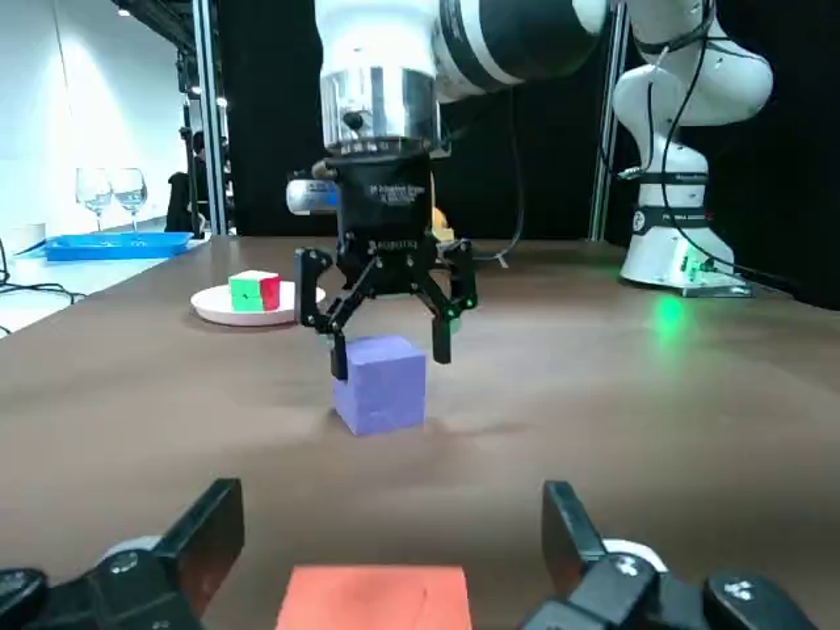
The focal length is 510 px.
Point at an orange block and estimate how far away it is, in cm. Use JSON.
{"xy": [328, 597], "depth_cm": 17.0}
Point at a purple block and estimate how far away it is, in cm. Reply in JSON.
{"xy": [381, 399], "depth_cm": 39.7}
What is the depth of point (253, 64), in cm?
139.0
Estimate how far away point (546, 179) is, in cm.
154.8
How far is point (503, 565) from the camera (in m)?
0.270
